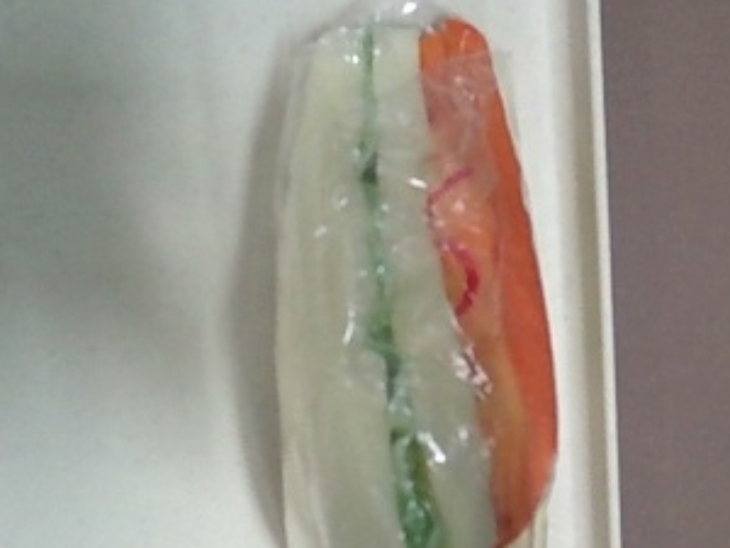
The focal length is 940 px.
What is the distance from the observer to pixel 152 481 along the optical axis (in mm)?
245

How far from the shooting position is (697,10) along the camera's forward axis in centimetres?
24.7

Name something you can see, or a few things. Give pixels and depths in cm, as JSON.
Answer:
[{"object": "sandwich", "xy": [417, 390], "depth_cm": 17.0}]

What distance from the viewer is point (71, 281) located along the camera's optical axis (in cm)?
23.4

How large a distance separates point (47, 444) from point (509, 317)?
0.124 metres

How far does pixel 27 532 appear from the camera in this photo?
0.243 m

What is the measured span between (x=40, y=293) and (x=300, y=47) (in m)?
0.085

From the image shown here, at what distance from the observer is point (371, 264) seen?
0.610ft

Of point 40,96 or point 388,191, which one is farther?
point 40,96

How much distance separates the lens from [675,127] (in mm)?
251

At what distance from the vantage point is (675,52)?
248 millimetres

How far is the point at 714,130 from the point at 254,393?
0.144m

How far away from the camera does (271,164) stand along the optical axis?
0.775 ft

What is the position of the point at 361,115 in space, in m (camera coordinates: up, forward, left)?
(0.035, 0.213, 0.000)

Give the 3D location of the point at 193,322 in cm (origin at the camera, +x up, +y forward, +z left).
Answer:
(-1.2, 24.0, 4.2)

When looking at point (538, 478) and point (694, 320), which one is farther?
point (694, 320)

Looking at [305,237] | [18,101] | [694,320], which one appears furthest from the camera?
[694,320]

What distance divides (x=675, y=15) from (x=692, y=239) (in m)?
0.061
